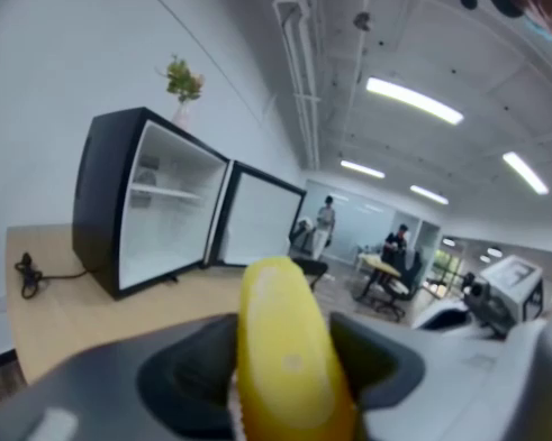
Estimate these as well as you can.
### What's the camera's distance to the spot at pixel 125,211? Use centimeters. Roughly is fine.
The spot at pixel 125,211 sits about 31cm away.

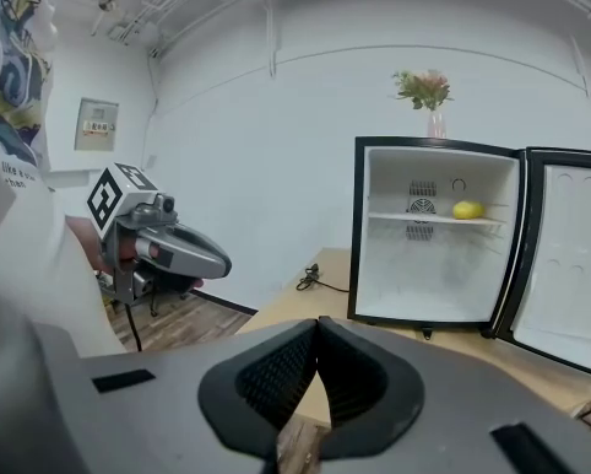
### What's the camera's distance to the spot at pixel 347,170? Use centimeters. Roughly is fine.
The spot at pixel 347,170 sits about 104cm away.

